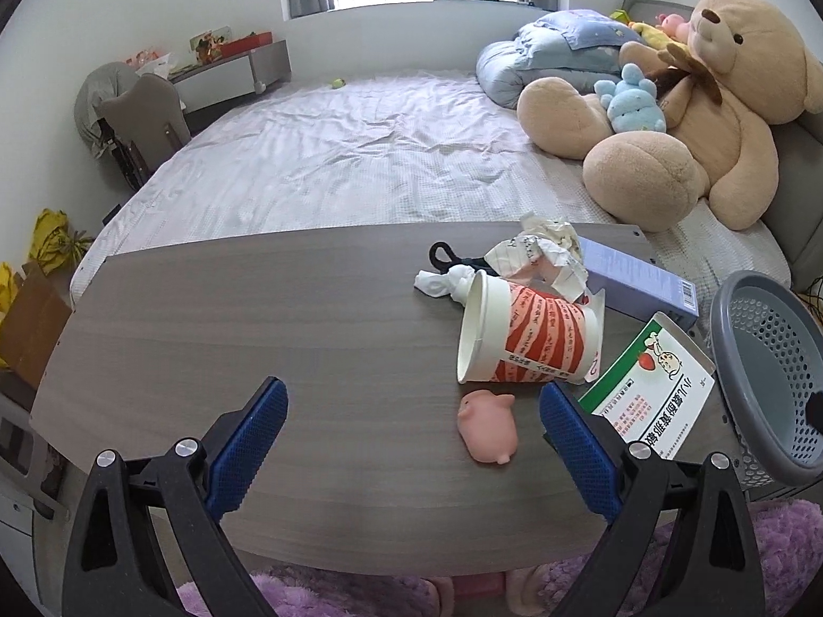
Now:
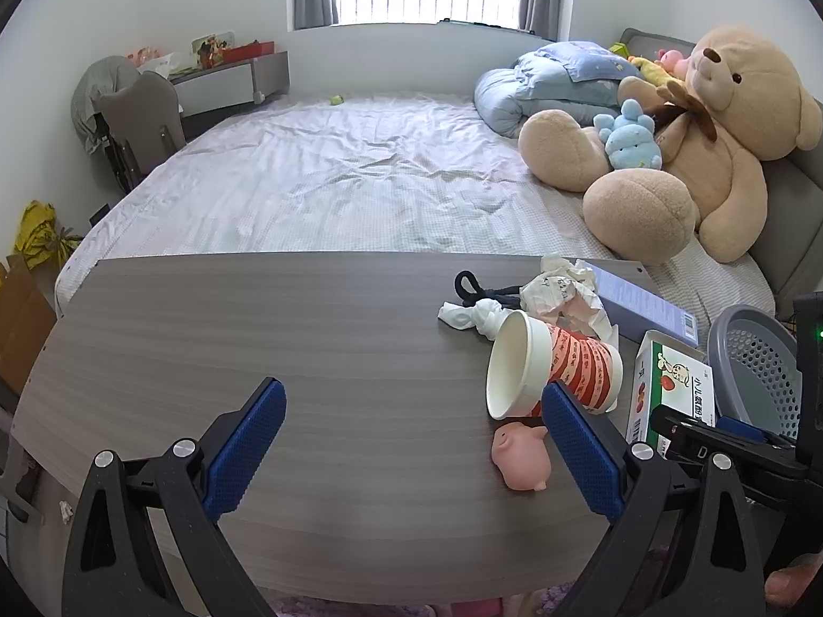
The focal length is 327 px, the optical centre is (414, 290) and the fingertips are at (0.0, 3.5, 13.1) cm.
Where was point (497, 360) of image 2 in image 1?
[467, 327]
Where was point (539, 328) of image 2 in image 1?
[498, 286]
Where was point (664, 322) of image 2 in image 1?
[660, 291]
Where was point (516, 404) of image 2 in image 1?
[474, 365]
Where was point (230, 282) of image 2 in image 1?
[227, 264]
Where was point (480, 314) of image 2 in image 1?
[451, 281]
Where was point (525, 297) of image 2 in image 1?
[489, 260]
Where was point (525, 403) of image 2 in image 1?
[485, 365]
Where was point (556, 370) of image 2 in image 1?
[517, 326]
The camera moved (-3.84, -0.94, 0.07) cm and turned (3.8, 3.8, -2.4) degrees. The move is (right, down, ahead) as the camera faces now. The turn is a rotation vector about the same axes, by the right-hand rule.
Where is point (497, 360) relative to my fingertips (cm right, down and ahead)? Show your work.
Match in image 1: (467, 327)
Lens distortion: small
Without the rotation = (467, 327) rotated by (-3.8, -3.8, 2.4) degrees = (443, 351)
Disparity in x = 443 - 497 = -54 px
Pixels from centre = 443 - 414 = 29 px
Depth = (focal length * move right - pixels from centre * move ahead) / disparity = (327 * (-3.84) - 29 * 0.07) / (-54) = (-1255.68 - 2.03) / (-54) = -1257.71 / (-54) = 23.3 cm
Right of the camera ≈ 6.1 cm
Down from the camera ≈ 5.2 cm
From the fingertips = (right, down, depth) - fingertips = (6.1, 5.2, 23.3) - (0.0, 3.5, 13.1) = (6.1, 1.7, 10.2) cm
If I closed now, would that point be between the fingertips? no
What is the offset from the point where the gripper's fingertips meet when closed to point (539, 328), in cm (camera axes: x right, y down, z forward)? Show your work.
Match in image 1: (498, 286)
Lens distortion: too large to triangulate
Estimated depth ≈ 18.4 cm
Right of the camera ≈ 7.5 cm
Down from the camera ≈ 2.3 cm
From the fingertips = (right, down, depth) - fingertips = (7.5, 2.3, 18.4) - (0.0, 3.5, 13.1) = (7.5, -1.2, 5.3) cm
If I closed now, would that point be between the fingertips? no
